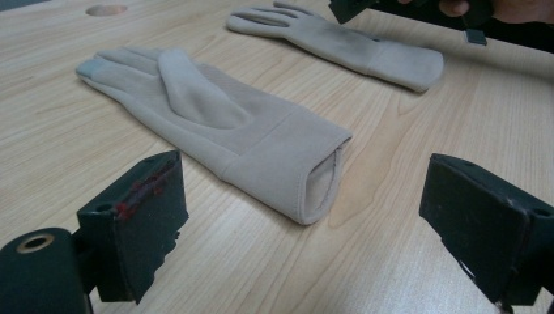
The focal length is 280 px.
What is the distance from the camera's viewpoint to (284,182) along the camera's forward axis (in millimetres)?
163

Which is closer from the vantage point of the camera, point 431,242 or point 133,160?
point 431,242

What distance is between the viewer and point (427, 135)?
0.710 ft

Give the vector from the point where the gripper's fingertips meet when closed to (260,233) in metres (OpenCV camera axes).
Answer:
(-0.018, 0.033, 0.037)

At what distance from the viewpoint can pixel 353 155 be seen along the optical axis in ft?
0.65

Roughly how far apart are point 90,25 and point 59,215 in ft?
0.92

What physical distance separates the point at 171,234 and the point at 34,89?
9.42 inches

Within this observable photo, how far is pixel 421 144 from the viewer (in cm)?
20.8

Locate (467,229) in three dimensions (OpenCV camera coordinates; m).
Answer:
(0.051, 0.019, 0.076)

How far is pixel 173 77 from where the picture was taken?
0.22 meters

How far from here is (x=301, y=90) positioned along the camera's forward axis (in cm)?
25.2

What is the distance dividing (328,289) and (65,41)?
13.96 inches

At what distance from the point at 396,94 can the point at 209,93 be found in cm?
16.4

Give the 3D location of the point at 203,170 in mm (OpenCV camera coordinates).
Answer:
(-47, 8, 181)

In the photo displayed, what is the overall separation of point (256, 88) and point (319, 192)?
0.401 ft

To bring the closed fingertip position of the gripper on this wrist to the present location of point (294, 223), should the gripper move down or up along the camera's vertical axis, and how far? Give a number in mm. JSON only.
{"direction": "down", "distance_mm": 29}

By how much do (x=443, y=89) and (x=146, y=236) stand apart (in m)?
0.28

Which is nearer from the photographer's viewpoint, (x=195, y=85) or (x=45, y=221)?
(x=45, y=221)

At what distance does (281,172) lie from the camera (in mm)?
169

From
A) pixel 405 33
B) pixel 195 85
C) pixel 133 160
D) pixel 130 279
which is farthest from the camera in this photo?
pixel 405 33

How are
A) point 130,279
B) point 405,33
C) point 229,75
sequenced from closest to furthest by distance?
1. point 130,279
2. point 229,75
3. point 405,33

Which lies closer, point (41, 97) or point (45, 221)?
point (45, 221)

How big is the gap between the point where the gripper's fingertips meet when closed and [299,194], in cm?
4.4

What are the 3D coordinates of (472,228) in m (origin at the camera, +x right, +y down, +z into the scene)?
(0.051, 0.019, 0.074)

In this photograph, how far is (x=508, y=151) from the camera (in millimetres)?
207

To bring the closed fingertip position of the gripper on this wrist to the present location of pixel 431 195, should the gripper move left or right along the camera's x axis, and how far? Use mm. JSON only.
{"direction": "right", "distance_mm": 39}

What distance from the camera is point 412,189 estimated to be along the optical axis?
178mm
